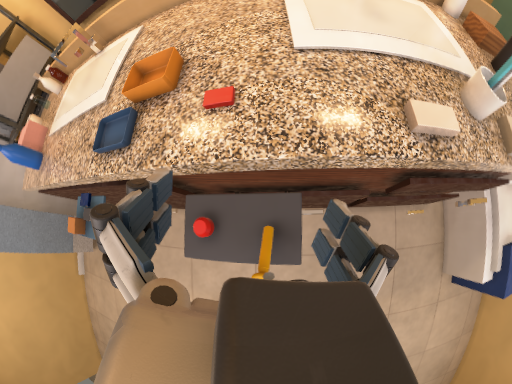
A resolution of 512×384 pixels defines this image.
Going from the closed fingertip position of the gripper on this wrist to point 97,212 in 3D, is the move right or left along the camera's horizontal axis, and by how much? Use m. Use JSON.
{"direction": "left", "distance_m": 0.064}

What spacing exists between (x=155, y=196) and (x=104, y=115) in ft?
1.682

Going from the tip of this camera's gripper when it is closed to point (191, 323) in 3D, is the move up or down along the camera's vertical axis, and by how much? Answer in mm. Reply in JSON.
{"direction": "down", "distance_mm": 16}

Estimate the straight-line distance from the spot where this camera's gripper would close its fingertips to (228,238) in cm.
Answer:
11.1

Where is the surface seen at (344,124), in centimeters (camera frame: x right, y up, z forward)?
(13.6, 10.4, 26.9)

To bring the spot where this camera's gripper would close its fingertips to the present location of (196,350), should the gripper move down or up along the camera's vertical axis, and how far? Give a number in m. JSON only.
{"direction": "down", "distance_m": 0.019}

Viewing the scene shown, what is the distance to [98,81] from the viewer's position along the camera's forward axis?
1.443ft

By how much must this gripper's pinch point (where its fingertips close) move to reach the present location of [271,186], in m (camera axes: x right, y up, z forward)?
(0.060, 0.035, 0.544)

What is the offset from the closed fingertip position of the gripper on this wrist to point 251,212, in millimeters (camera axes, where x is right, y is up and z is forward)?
(0, -10, 97)

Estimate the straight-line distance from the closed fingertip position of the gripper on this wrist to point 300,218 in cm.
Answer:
10.3

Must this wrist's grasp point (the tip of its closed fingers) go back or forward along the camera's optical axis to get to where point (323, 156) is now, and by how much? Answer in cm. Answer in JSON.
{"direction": "forward", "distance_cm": 12.0}

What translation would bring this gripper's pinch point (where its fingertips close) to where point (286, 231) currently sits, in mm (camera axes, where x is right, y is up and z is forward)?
(42, -32, 84)

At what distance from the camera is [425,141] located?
235mm

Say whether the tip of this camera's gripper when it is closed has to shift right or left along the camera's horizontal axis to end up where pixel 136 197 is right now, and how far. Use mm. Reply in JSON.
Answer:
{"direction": "left", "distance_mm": 56}

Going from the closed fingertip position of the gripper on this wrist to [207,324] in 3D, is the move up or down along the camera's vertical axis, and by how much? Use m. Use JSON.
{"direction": "down", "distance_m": 0.016}

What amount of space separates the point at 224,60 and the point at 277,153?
0.243 m

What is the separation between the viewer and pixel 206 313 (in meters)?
0.044

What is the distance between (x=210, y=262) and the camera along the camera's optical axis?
3.988 ft

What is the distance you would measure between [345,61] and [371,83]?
6.7 centimetres

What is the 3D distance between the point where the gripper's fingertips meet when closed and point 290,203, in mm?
101
